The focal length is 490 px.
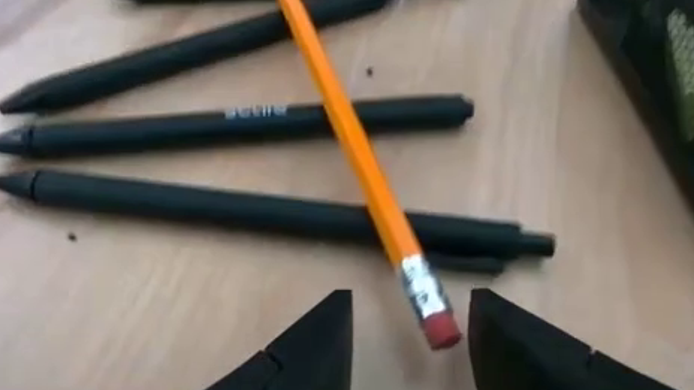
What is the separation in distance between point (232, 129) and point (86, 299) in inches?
2.34

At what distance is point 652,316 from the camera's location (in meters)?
0.115

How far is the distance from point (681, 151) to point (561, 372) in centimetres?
11.2

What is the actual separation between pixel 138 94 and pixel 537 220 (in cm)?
12.9

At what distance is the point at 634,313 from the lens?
11.5 cm

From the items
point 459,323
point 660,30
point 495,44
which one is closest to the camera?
point 459,323

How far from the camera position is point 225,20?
188 mm

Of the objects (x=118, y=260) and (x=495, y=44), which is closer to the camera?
(x=118, y=260)

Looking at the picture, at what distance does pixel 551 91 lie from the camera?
0.169m

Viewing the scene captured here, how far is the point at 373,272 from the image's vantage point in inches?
4.72

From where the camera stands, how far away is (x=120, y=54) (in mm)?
172

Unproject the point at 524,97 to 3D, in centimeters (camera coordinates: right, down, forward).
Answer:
(6.1, -3.3, 16.6)

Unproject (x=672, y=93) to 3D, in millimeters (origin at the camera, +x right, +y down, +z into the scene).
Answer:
(103, -32, 151)

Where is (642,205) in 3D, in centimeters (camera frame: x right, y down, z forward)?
(8.6, 0.3, 13.7)

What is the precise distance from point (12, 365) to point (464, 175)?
0.121 meters

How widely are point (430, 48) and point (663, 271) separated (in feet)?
0.356

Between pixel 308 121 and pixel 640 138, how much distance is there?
0.108 metres

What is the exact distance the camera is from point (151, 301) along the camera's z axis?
0.370 ft

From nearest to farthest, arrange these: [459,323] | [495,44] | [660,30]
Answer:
1. [459,323]
2. [660,30]
3. [495,44]

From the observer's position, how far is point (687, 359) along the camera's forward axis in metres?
0.108

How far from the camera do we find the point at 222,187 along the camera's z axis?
13.5 cm

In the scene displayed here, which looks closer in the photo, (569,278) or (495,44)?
(569,278)

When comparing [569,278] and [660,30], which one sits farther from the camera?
[660,30]
